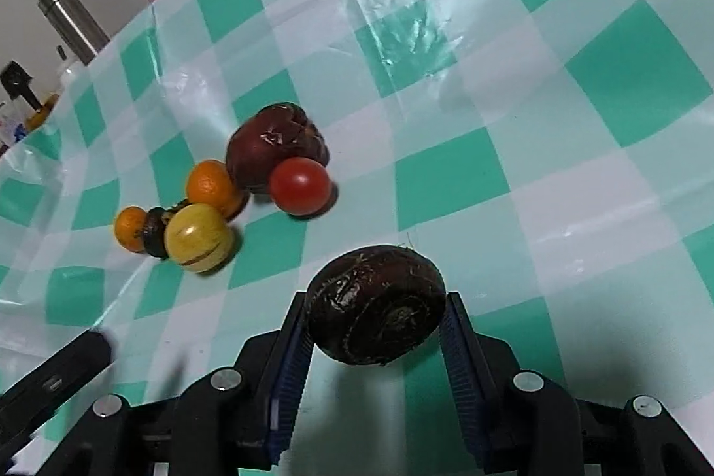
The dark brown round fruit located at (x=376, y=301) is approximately 3.8 centimeters in width.
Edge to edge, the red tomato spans 3.6 centimeters.
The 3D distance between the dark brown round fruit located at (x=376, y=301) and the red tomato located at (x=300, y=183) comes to 13.2 centimeters.
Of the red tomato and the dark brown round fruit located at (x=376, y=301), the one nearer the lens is the dark brown round fruit.
